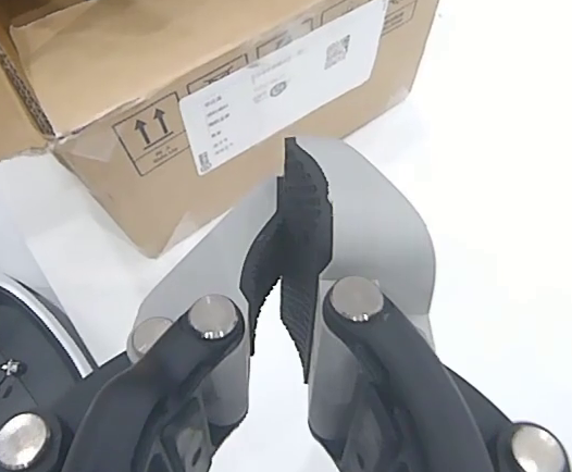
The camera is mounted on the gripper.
Compute the depth of the spot at [183, 322] in camera coordinates.
Answer: Approximately 0.088 metres.
Check whether the distance from the camera to the spot at [364, 284] exceeds 0.12 metres.
Answer: No
Tell me by how much the spot at [39, 7] is farther from the camera than the spot at [108, 173].
Answer: Just about 0.192 metres.
The spot at [457, 118] or the spot at [216, 406], farther from camera?
Answer: That would be the spot at [457, 118].
Give me the depth of the spot at [547, 276].
Answer: It's roughly 0.350 metres from the lens.
